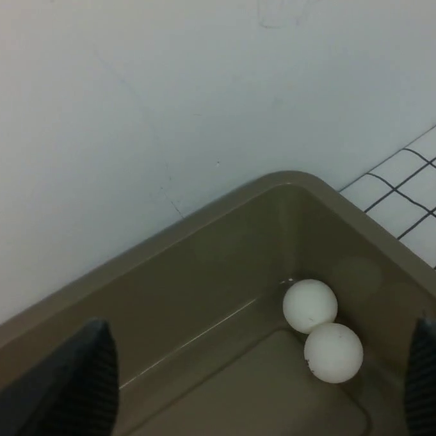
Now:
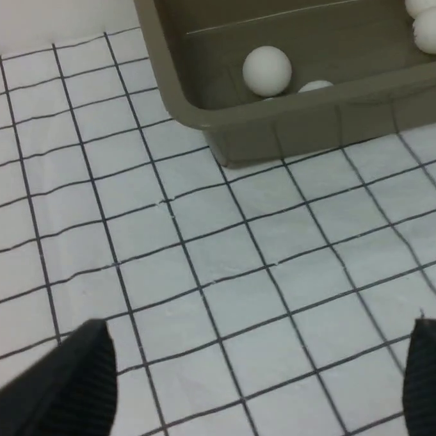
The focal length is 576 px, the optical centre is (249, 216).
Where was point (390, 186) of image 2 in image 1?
out of view
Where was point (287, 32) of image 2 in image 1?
[159, 401]
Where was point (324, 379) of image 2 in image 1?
out of view
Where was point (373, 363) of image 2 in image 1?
out of view
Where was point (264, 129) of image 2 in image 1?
out of view
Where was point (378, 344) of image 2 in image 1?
out of view
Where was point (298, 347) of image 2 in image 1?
out of view
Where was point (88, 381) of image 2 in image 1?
on the gripper
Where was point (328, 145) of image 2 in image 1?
out of view
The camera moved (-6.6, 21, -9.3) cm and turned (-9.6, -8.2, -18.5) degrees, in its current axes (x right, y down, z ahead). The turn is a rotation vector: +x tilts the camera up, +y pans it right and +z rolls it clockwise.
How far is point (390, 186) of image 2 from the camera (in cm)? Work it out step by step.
Match in image 1: out of view, so can't triangulate
Depth: about 43.2 cm
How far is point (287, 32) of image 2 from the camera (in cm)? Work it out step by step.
Match in image 1: (159, 401)
Lens distortion: small
With the camera's turn undone = (159, 401) rotated by (9.6, 8.2, 18.5) degrees = (207, 275)
Shift in y = 275 - 32 = 243 px
Pixels from centre = 275 - 216 = 59 px
Depth = (focal length * move down - pixels from centre * move ahead) / shift = (576 * 21 - 59 * (-9.3)) / 243 = (12096 - (-548.7)) / 243 = 12644.7 / 243 = 52.0 cm
